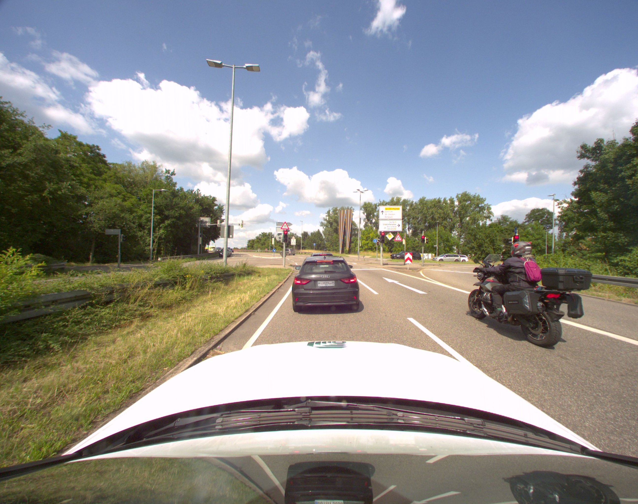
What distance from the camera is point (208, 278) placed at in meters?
7.90

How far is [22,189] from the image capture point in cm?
1639

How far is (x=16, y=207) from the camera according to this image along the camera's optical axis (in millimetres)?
15336

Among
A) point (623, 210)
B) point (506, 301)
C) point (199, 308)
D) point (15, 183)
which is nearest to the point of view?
point (506, 301)

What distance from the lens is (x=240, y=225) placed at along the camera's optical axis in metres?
39.1

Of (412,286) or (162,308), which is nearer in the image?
(162,308)

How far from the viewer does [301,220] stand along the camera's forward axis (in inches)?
2384

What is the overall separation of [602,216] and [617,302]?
14950 mm

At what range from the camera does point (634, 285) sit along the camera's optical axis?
7.88 meters

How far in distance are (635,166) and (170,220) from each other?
4246cm

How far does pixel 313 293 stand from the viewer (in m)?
5.70

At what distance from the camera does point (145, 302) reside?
16.3 feet

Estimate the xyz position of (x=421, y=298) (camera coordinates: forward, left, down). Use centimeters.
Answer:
(761, -313, 150)

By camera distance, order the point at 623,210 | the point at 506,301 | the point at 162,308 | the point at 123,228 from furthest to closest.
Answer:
the point at 123,228, the point at 623,210, the point at 162,308, the point at 506,301

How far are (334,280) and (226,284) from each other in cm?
549

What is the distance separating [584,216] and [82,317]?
3407 centimetres

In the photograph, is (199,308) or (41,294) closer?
(41,294)

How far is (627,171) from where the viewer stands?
1579 cm

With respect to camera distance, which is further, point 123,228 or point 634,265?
point 123,228

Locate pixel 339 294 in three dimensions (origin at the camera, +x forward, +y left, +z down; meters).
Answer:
(5.68, -0.37, 1.03)

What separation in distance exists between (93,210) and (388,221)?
27336mm

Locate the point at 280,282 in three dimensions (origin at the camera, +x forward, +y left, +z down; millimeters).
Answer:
(11285, 2020, 1507)

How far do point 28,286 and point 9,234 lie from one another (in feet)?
58.0
